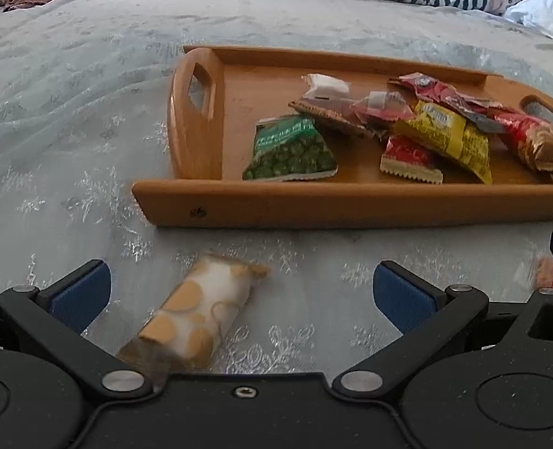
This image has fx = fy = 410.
Input: Which one's further back, the point at (x=452, y=233) or the point at (x=235, y=265)? Reply in plain English.
Output: Between the point at (x=452, y=233) and the point at (x=235, y=265), the object deeper in the scene is the point at (x=452, y=233).
Input: How far is the point at (x=146, y=430) located from the point at (x=41, y=157) (meters)? Reply in plain English.
Output: The point at (x=146, y=430) and the point at (x=41, y=157) sit about 0.233 m from each other.
Input: The point at (x=447, y=78) or the point at (x=41, y=157): which one is farther away from the camera? Reply in plain English.
Output: Comparing how far the point at (x=447, y=78) and the point at (x=41, y=157) are from the camera, the farther is the point at (x=447, y=78).
Input: Looking at this photo, what's the depth of the point at (x=430, y=305) (meters)? Reply in plain English.
Output: As far as I can tell, the point at (x=430, y=305) is 0.105 m from the camera.
Input: From the camera's point of view, which is nearer: the point at (x=155, y=63) or the point at (x=146, y=430)? Reply in plain English.
Output: Of the point at (x=155, y=63) and the point at (x=146, y=430), the lower depth value goes to the point at (x=146, y=430).
